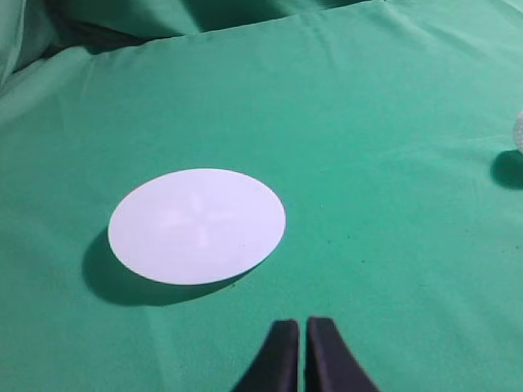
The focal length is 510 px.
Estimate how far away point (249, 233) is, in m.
0.342
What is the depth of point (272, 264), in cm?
32.3
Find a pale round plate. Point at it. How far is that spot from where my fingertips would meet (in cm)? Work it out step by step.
Where the fingertips would meet: pixel (304, 358), depth ≈ 12.0 cm
Pale round plate: pixel (197, 226), depth ≈ 35.1 cm
Ahead = object depth − fingertip depth = 35.1 − 12.0 = 23.1 cm
Right of the fingertips ≈ -7.0 cm
Down from the fingertips ≈ -3.0 cm
Straight-line distance = √(ahead² + right² + down²) = √(23.1² + (-7.0)² + (-3.0)²) = 24.3 cm
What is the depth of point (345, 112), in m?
0.464
